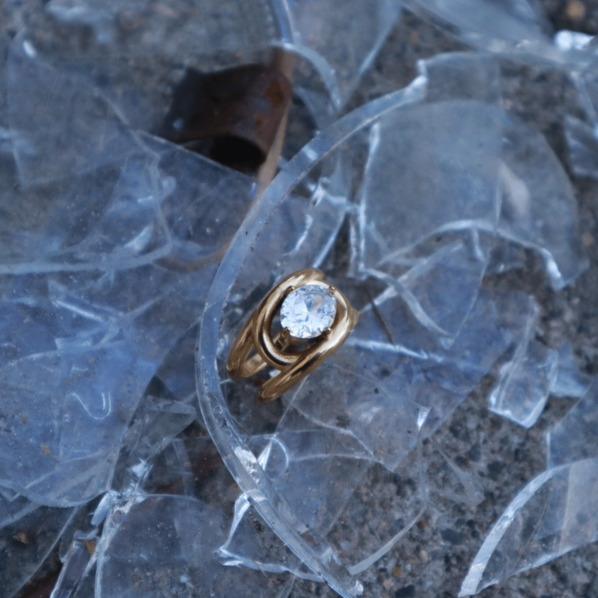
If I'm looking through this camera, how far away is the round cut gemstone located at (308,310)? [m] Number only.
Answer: 0.154
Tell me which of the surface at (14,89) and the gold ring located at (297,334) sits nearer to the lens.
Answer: gold ring located at (297,334)
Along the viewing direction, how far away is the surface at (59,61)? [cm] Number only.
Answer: 18.6
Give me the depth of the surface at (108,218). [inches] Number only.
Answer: 6.8
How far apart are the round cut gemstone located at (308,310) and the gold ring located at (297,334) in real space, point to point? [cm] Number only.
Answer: 0.4
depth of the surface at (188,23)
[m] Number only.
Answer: 0.192
